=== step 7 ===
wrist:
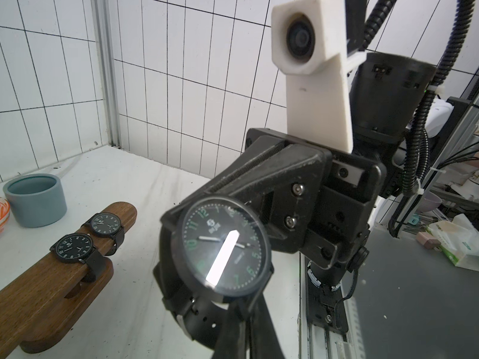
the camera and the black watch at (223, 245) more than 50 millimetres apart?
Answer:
yes
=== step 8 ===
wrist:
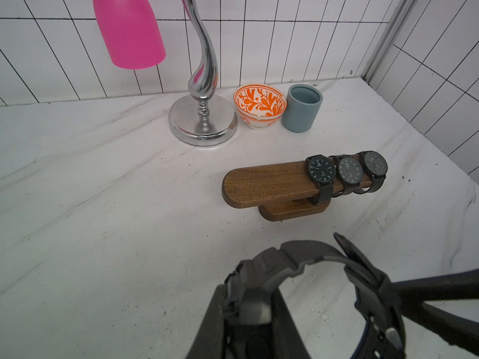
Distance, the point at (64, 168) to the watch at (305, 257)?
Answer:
approx. 415 millimetres
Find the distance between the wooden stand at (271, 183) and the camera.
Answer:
approx. 265 millimetres
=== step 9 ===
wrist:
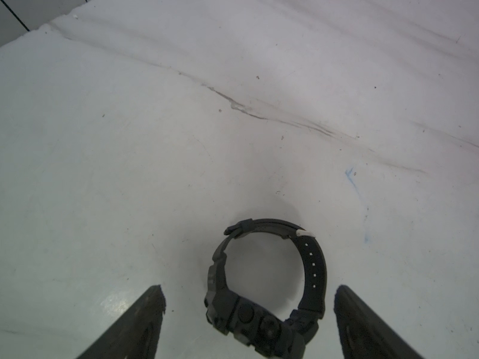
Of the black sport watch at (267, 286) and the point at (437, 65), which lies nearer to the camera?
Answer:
the black sport watch at (267, 286)
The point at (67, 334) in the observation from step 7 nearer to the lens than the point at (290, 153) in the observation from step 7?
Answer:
no
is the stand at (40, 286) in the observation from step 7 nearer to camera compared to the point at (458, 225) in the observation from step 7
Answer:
yes
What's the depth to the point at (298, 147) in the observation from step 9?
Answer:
approx. 167 millimetres
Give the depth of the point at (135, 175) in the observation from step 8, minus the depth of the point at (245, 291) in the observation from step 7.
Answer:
274 millimetres
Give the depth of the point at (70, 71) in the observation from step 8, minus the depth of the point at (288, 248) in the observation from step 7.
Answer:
317 millimetres
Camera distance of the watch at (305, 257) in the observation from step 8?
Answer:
approx. 79 millimetres
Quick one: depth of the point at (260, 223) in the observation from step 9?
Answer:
approx. 133 millimetres
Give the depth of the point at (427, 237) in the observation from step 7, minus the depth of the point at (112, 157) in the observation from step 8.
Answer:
216 millimetres
